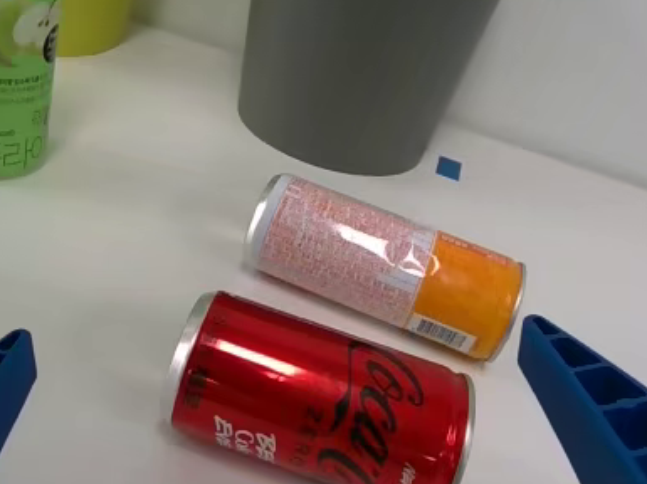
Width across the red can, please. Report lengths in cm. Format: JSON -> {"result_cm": 5.2}
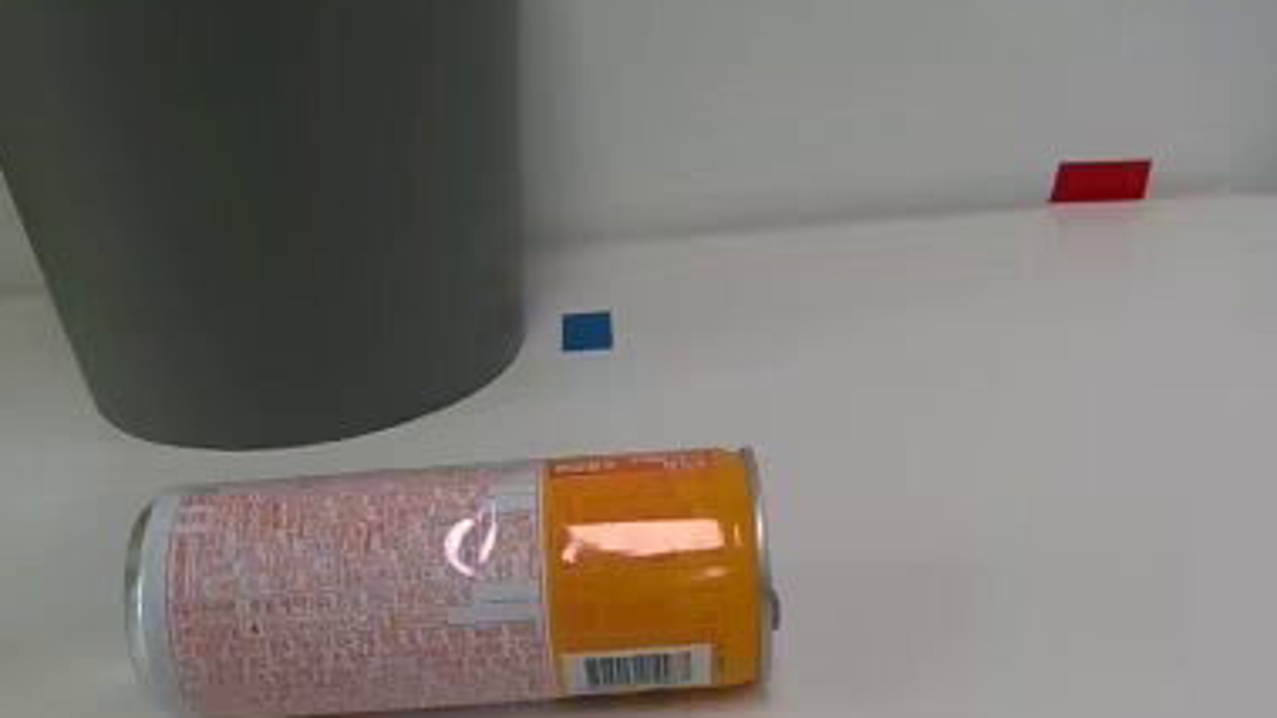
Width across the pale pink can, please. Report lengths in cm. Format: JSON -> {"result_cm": 5.1}
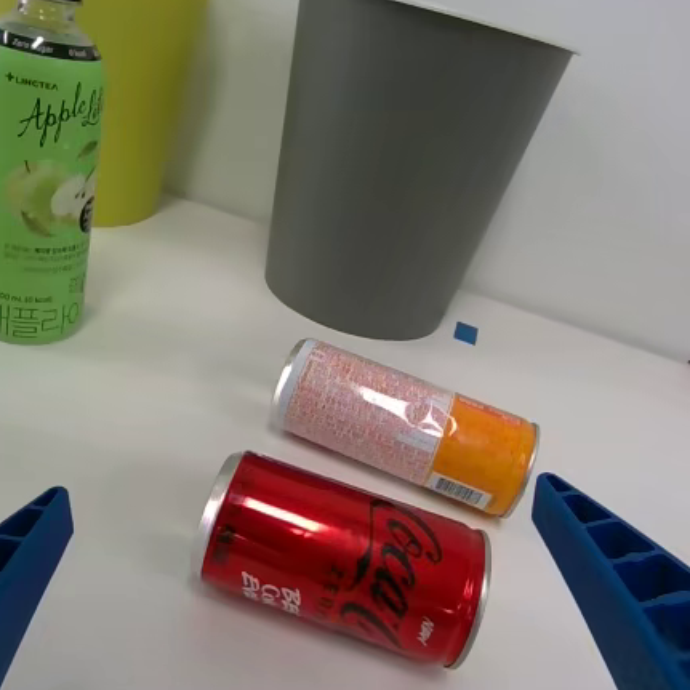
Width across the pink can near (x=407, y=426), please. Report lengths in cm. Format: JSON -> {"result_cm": 5.3}
